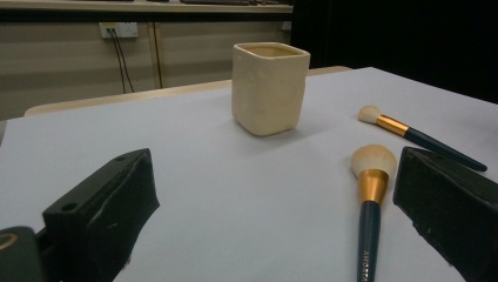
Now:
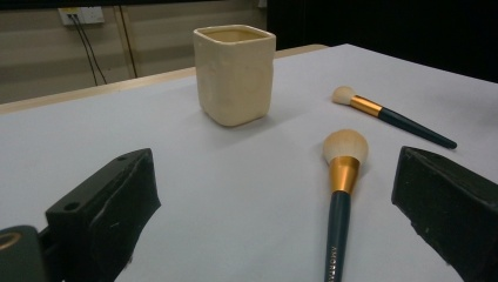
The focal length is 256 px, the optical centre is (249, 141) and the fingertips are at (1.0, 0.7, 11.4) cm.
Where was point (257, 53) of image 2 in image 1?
[293, 68]
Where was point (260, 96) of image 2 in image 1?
[291, 109]
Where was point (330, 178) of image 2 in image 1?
[359, 189]
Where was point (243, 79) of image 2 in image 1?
[278, 91]
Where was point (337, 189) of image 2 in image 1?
[367, 199]
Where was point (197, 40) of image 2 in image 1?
[238, 54]
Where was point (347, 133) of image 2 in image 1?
[376, 147]
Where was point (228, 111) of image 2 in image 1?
[261, 120]
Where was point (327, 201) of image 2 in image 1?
[357, 211]
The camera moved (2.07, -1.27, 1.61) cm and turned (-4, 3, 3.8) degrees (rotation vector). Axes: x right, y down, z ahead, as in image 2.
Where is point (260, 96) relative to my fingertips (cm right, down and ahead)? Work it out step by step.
In image 1: (291, 109)
Lens distortion: small
Without the rotation = (291, 109) rotated by (4, -3, -3.8) degrees = (275, 89)
Shift in x = 275 − 260 = 15 px
Pixels from centre = 275 − 249 = 26 px
Depth = (focal length × move right − pixels from centre × move ahead) ÷ shift = (256 × 2.07 − 26 × 1.61) ÷ 15 = (529.92 − 41.86) ÷ 15 = 488.06 ÷ 15 = 32.5 cm
Right of the camera = (x − centre x) × depth ÷ focal length = (260 − 249) × 32.5 ÷ 256 = 1.4 cm
Down from the camera = (y − centre y) × depth ÷ focal length = (96 − 141) × 32.5 ÷ 256 = -5.7 cm
From the fingertips = (right, down, depth) − fingertips = (1.4, -5.7, 32.5) − (1.0, 0.7, 11.4) = (0.4, -6.4, 21.1) cm
If I closed now, would that point be between the fingertips? no
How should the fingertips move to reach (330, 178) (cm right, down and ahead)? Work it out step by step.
In image 1: (359, 189)
Lens distortion: small
Without the rotation = (359, 189) rotated by (4, -3, -3.8) degrees = (345, 163)
Shift in x = 345 − 330 = 15 px
Pixels from centre = 345 − 249 = 96 px
Depth = (focal length × move right − pixels from centre × move ahead) ÷ shift = (256 × 2.07 − 96 × 1.61) ÷ 15 = (529.92 − 154.56) ÷ 15 = 375.36 ÷ 15 = 25.0 cm
Right of the camera = (x − centre x) × depth ÷ focal length = (330 − 249) × 25.0 ÷ 256 = 7.9 cm
Down from the camera = (y − centre y) × depth ÷ focal length = (178 − 141) × 25.0 ÷ 256 = 3.6 cm
From the fingertips = (right, down, depth) − fingertips = (7.9, 3.6, 25.0) − (1.0, 0.7, 11.4) = (6.9, 2.9, 13.6) cm
If I closed now, would that point be between the fingertips? no
